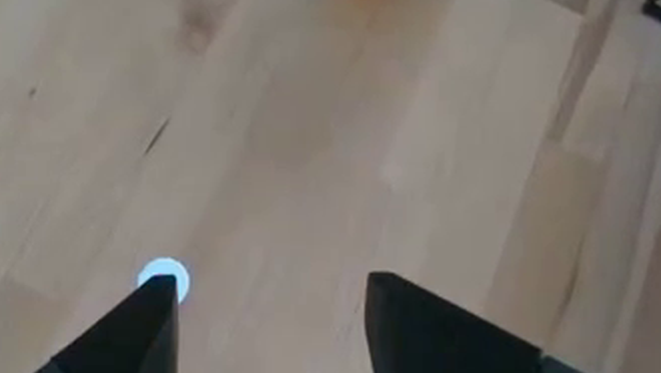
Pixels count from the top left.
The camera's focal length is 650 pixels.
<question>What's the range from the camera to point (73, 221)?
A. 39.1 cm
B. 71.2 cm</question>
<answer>A.</answer>
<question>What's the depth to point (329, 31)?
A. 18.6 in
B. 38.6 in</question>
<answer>A.</answer>
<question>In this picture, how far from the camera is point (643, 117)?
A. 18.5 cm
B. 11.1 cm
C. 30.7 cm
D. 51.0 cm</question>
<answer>D.</answer>
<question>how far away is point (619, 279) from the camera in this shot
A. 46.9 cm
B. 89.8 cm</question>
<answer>A.</answer>
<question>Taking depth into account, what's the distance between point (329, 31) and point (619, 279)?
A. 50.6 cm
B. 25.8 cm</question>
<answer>B.</answer>
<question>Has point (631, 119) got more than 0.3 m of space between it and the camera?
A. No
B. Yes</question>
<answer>B.</answer>
